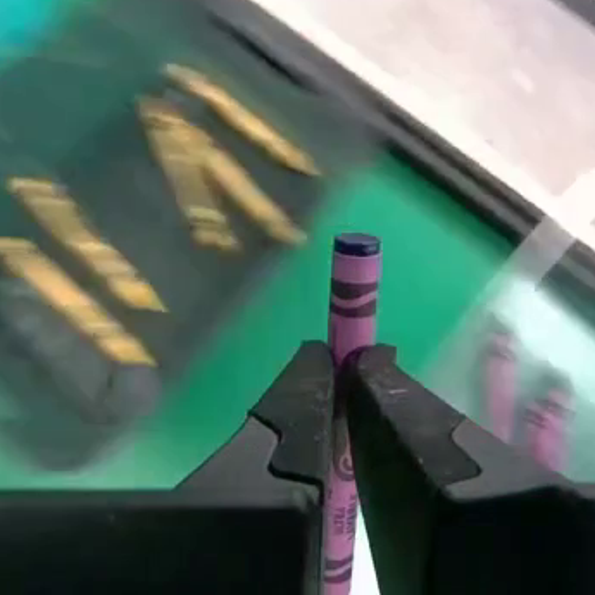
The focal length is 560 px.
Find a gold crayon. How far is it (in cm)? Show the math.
Location: (52, 207)
Endpoints: (25, 178), (147, 309)
Apparent span = sqrt((147 - 25)**2 + (309 - 178)**2) = 179 px
Real span ~ 9.8 cm
Distance from the camera = focal length * real span / apparent span = 560 * 9.8 / 179 = 30.7 cm
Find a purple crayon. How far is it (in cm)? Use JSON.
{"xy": [356, 269], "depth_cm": 10.0}
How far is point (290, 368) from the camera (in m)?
0.09
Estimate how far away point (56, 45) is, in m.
0.32
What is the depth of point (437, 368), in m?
0.30
